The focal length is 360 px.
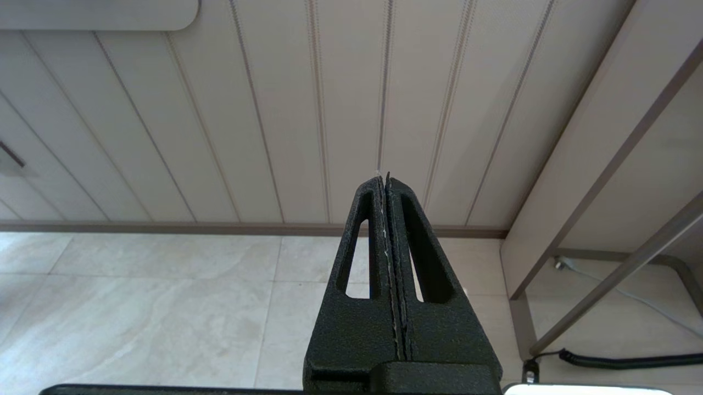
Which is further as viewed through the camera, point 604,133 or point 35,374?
point 35,374

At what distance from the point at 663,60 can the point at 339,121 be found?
1.551 feet

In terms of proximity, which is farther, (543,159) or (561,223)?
(543,159)

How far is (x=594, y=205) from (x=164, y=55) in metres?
0.89

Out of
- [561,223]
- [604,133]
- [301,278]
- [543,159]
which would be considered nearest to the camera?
[604,133]

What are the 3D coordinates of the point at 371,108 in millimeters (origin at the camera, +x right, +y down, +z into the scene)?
(35, -172, 656)

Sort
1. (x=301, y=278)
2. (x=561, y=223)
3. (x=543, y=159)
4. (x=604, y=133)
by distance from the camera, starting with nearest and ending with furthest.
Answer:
(x=604, y=133) < (x=561, y=223) < (x=543, y=159) < (x=301, y=278)

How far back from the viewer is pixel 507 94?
2.054 feet

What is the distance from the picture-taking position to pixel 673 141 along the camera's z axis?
63.3 cm

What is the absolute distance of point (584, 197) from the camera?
56.6 centimetres

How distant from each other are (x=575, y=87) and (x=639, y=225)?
16.82 inches

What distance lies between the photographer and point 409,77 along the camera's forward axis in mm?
607

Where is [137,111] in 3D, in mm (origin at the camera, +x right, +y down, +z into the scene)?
(-397, -169, 656)

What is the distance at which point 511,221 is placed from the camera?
2.943 feet

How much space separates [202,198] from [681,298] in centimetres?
115.2

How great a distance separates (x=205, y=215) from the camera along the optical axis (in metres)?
0.89

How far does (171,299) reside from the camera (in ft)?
2.67

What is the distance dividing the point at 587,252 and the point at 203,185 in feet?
3.13

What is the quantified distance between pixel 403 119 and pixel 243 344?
56.9 cm

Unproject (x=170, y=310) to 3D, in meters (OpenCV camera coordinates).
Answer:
(-0.410, 0.244, 0.801)

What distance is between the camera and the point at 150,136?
700 millimetres

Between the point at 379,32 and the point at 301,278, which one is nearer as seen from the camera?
the point at 379,32

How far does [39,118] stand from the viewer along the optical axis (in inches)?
26.29
